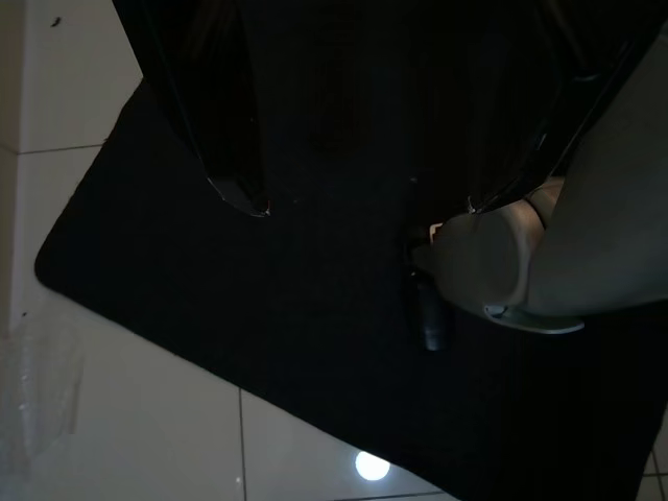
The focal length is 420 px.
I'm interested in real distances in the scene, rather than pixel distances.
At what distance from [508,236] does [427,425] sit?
0.416 meters

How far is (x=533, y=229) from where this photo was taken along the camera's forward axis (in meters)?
0.249

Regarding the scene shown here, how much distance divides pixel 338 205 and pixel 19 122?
1.903ft

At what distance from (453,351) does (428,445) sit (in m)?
0.137

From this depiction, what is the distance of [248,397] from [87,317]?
0.931 feet

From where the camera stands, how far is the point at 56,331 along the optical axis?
2.109ft

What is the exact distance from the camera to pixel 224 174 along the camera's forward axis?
0.082 meters

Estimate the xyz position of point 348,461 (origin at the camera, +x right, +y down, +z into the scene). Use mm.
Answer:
(19, 292, 598)

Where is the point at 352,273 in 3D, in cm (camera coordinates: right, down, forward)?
(2.6, 2.3, 62.7)

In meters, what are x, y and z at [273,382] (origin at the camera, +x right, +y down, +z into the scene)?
(-0.090, 0.183, 0.616)

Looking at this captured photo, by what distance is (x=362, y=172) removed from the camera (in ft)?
2.120

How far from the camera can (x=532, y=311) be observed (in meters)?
0.270

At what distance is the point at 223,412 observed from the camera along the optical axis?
0.615 meters

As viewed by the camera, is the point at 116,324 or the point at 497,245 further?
the point at 116,324

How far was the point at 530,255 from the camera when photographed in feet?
0.815

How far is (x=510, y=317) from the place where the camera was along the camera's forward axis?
296mm

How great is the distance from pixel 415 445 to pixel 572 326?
398 millimetres

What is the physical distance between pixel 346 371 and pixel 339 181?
286 mm

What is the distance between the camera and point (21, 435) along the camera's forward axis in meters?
0.605

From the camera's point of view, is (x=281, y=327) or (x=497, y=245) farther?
(x=281, y=327)
